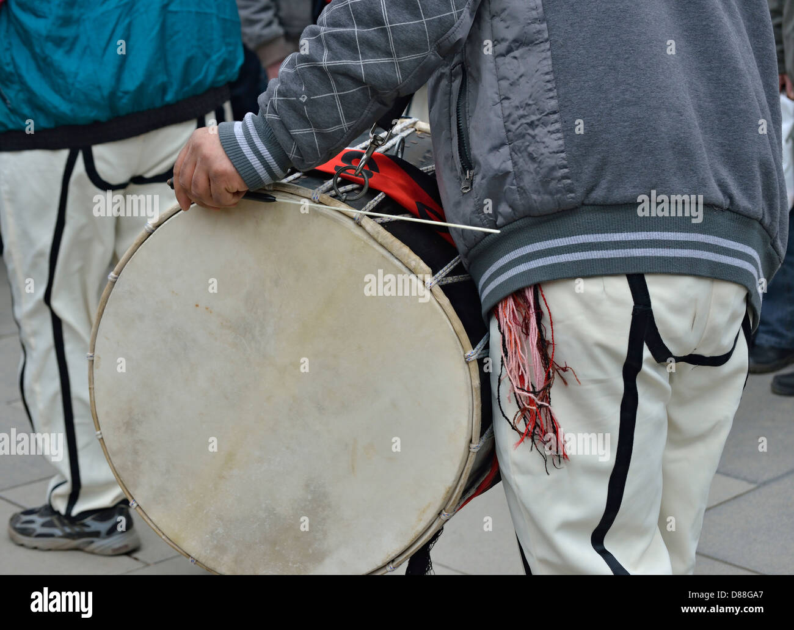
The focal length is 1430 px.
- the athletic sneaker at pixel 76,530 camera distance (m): 2.85
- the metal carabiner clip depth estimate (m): 1.98
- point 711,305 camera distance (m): 1.82
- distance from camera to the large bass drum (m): 2.02
